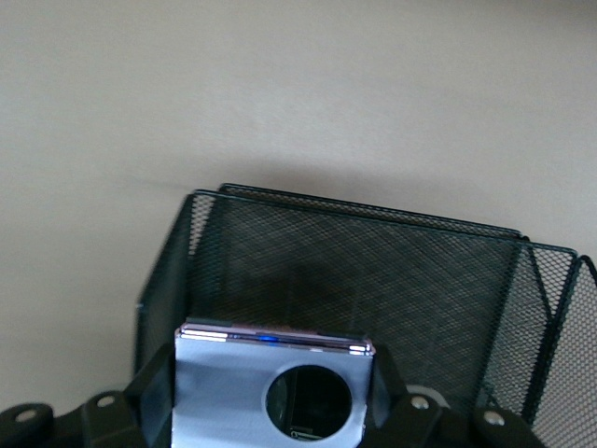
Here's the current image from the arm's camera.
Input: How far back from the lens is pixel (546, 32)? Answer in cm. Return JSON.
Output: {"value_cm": 26.3}
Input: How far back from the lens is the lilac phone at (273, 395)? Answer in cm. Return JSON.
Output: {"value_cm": 13.5}
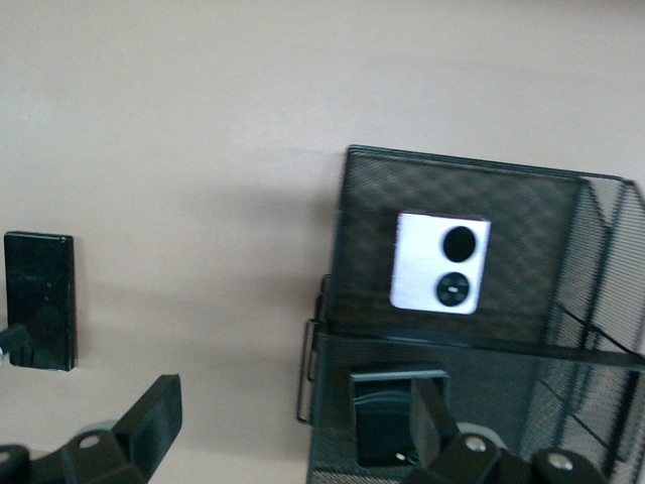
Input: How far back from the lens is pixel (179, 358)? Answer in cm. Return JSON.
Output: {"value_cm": 44.8}
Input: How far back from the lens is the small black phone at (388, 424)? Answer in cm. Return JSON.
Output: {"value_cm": 30.2}
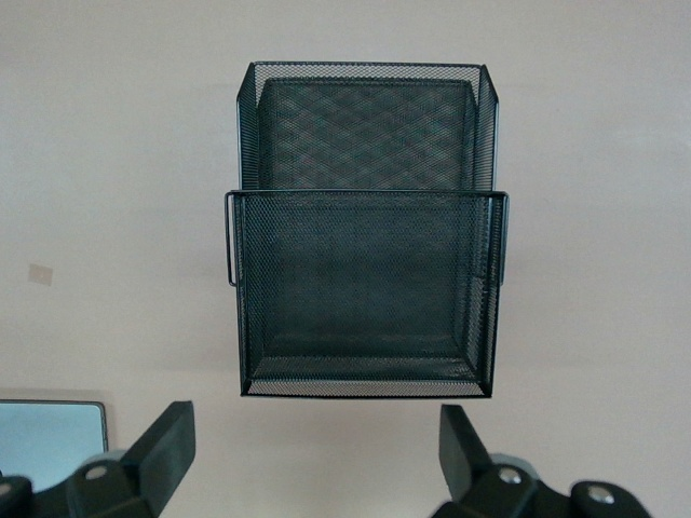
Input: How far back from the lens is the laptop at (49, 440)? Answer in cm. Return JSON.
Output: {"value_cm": 57.6}
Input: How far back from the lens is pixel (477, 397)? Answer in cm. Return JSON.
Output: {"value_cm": 41.7}
